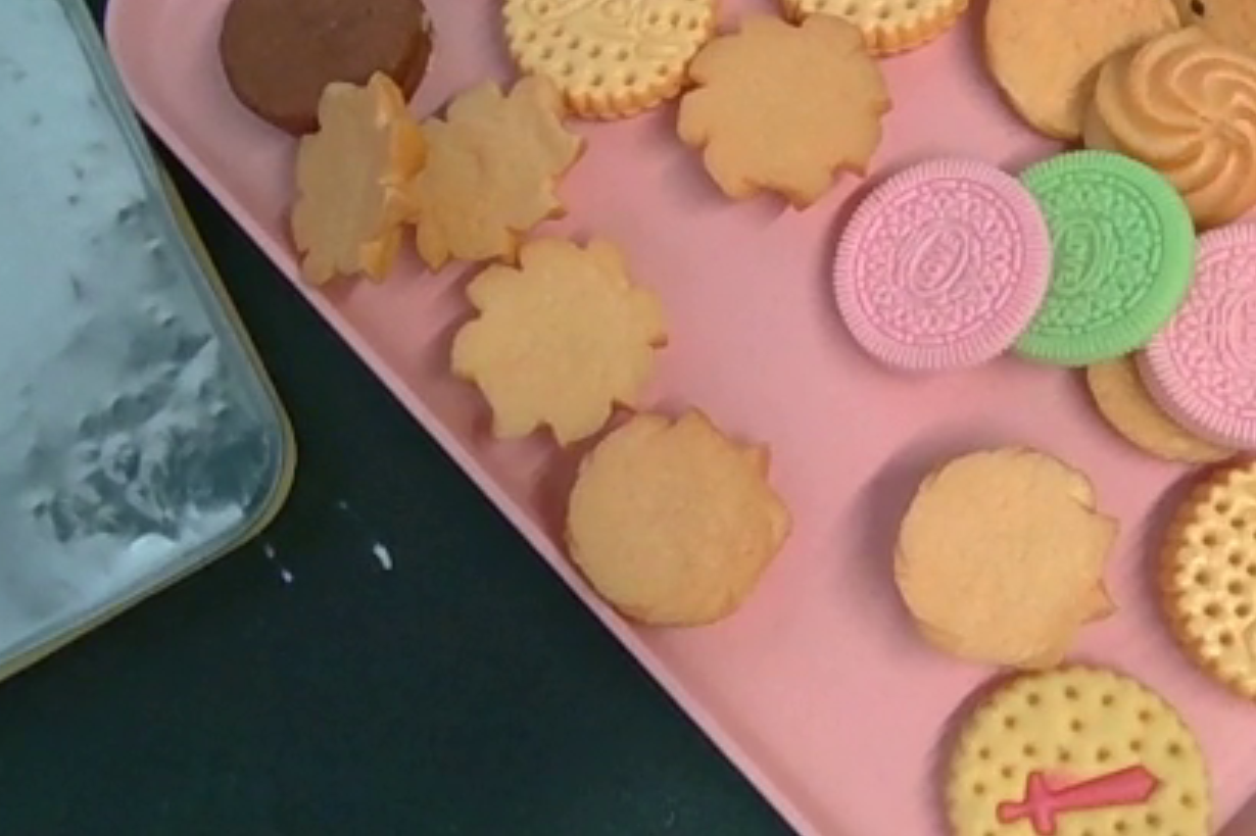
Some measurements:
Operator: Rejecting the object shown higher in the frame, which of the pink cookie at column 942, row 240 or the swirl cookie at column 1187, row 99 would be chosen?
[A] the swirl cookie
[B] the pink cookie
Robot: B
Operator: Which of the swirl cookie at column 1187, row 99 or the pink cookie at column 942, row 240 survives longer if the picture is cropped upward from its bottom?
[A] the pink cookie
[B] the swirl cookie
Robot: B
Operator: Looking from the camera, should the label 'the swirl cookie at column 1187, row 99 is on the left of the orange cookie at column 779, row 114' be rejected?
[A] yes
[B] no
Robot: A
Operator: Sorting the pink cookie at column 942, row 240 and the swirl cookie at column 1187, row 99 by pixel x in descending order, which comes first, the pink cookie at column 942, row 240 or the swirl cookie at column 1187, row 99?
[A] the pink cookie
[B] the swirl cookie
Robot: B
